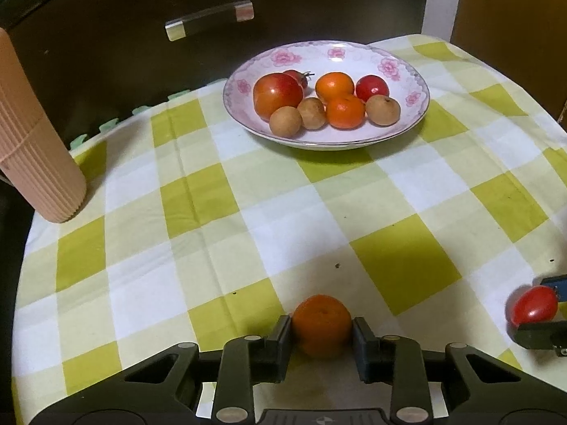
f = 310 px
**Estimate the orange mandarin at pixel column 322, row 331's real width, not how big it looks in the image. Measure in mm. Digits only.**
29

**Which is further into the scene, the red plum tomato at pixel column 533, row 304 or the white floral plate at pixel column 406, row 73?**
white floral plate

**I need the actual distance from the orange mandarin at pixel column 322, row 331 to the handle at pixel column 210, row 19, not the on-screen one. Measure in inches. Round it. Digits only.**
12

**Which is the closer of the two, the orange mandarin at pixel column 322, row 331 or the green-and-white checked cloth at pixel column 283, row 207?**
orange mandarin

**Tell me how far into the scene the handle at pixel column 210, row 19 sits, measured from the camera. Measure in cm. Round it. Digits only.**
22

